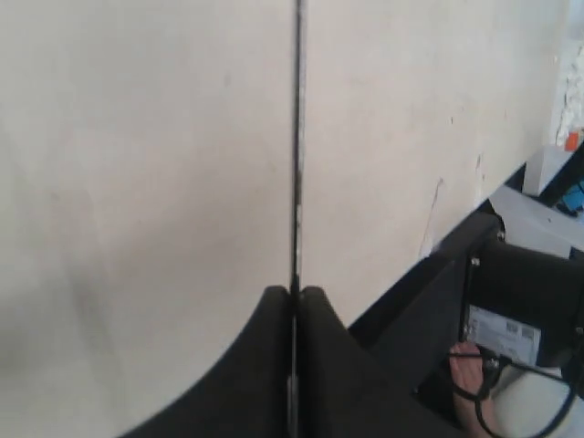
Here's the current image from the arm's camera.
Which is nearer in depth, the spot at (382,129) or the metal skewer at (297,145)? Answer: the metal skewer at (297,145)
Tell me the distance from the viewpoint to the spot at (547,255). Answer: around 40.0 centimetres
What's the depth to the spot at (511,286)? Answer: around 38.8 centimetres
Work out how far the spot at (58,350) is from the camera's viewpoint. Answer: around 14.2 centimetres
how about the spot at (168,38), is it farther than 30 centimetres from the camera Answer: no
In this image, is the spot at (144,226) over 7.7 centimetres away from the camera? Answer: yes
